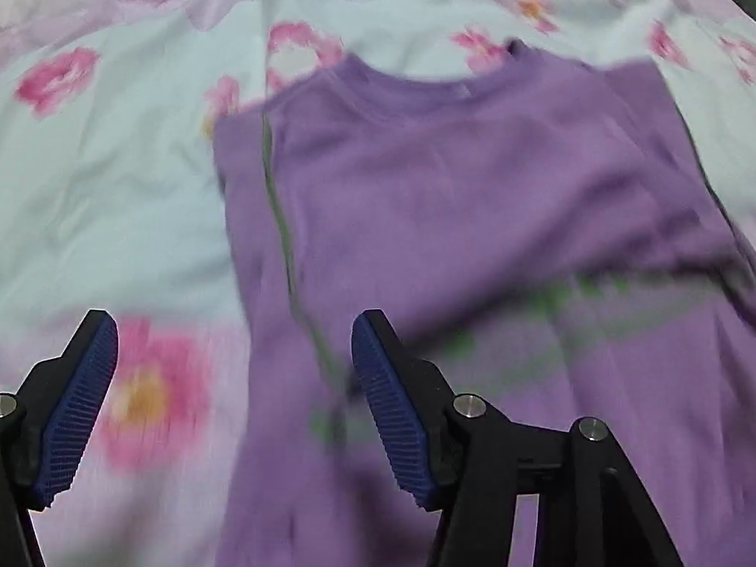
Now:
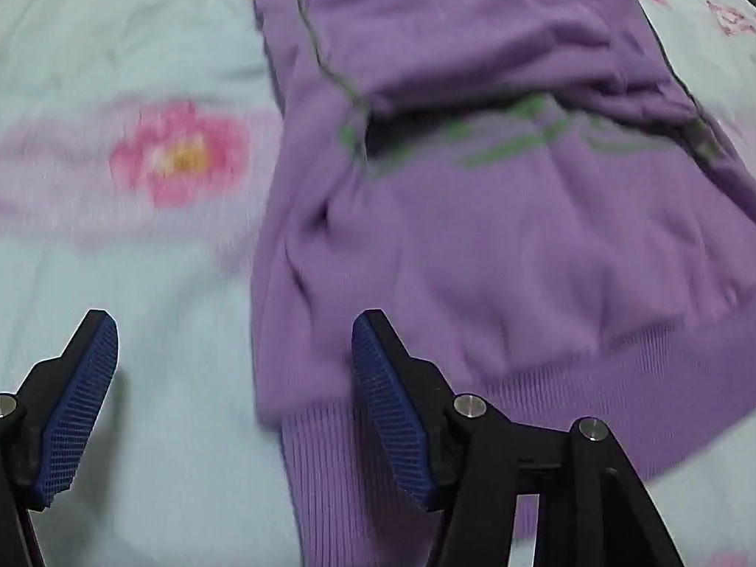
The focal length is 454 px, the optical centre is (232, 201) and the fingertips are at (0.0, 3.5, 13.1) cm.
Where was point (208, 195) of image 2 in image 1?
[167, 456]
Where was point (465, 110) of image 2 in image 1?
[471, 317]
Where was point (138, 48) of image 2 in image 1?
[81, 229]
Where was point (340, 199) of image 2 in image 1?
[308, 514]
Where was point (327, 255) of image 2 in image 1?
out of view
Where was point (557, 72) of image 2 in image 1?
[585, 246]
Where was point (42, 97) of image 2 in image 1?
out of view
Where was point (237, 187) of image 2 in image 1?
[199, 445]
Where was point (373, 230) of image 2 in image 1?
[344, 547]
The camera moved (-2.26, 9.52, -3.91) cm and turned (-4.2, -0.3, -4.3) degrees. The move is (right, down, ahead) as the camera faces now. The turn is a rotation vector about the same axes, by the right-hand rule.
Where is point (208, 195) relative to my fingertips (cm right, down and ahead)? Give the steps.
In image 1: (167, 456)
Lens distortion: too large to triangulate
Depth ≈ 21.2 cm
Right of the camera = (x − centre x) × depth / focal length = (208 − 232) × 21.2 / 454 = -1.1 cm
Down from the camera = (y − centre y) × depth / focal length = (195 − 201) × 21.2 / 454 = -0.3 cm
Offset = (right, down, depth) − fingertips = (-1.1, -0.3, 21.2) − (0.0, 3.5, 13.1) = (-1.1, -3.8, 8.1) cm
If I closed now, would that point be between the fingertips? no
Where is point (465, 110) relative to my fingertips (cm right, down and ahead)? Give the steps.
In image 1: (471, 317)
Lens distortion: too large to triangulate
Depth ≈ 21.9 cm
Right of the camera ≈ 12.6 cm
Down from the camera ≈ -4.9 cm
Offset = (right, down, depth) − fingertips = (12.6, -4.9, 21.9) − (0.0, 3.5, 13.1) = (12.6, -8.4, 8.8) cm
If I closed now, would that point be between the fingertips? no
